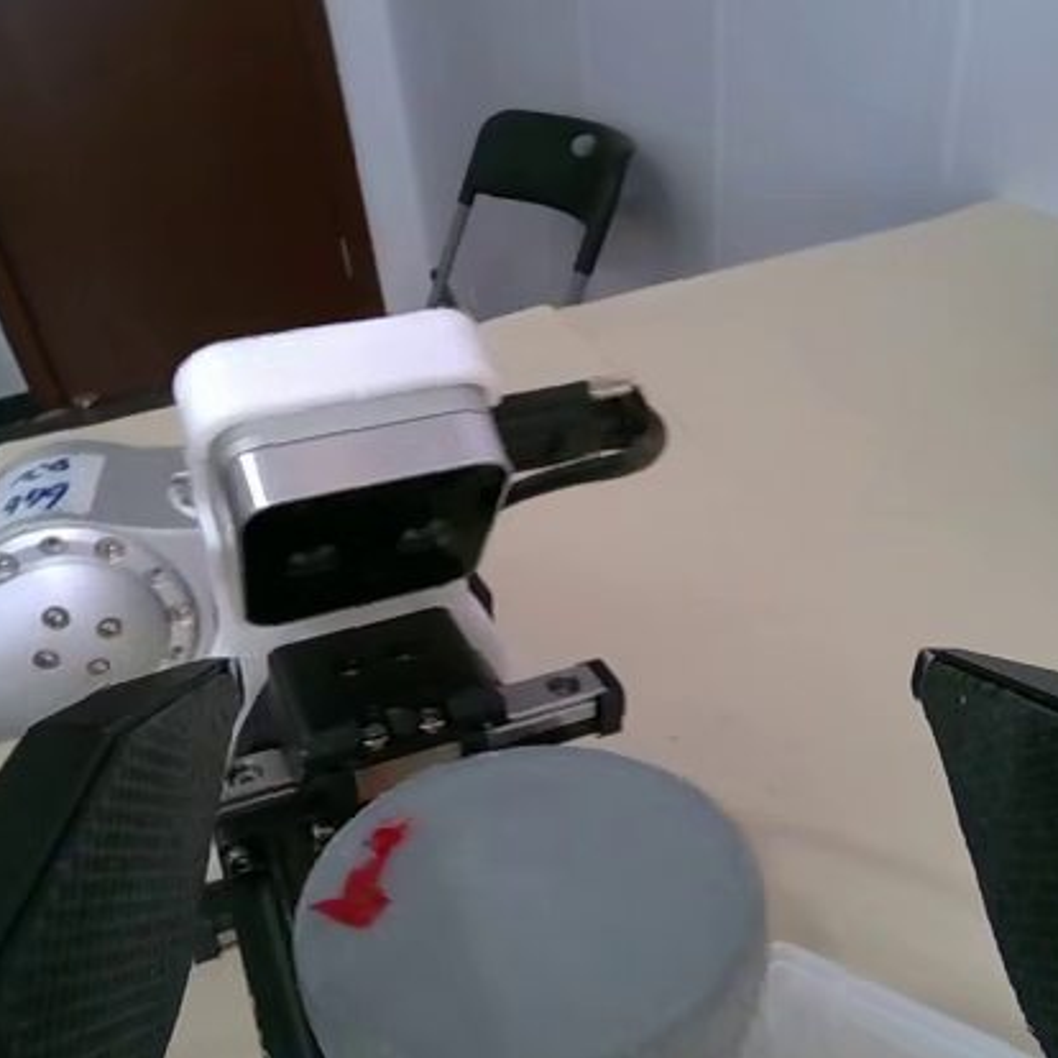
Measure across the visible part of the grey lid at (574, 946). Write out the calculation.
True span ≈ 4.9 cm
Edges: (295, 946), (765, 946)
Apparent span = 765 - 295 = 470 px
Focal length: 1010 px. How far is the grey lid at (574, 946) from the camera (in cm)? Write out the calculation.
Distance from the camera = focal length × true span / apparent span = 1010 × 4.9 / 470 = 10.5 cm
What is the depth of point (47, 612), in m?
0.24
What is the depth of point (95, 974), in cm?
6.8
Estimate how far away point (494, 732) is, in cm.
18.1
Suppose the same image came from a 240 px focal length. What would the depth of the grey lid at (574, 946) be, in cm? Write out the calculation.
Distance from the camera = focal length × true span / apparent span = 240 × 4.9 / 470 = 2.5 cm
